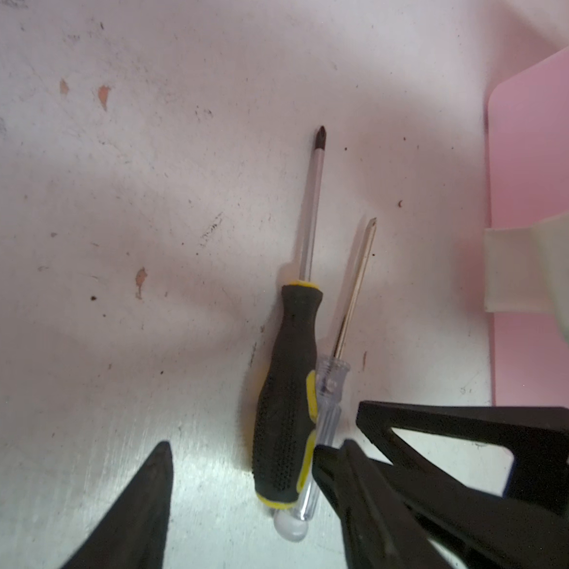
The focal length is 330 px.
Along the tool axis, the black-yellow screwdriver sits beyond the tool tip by 32 mm.
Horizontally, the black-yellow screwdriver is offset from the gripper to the right.
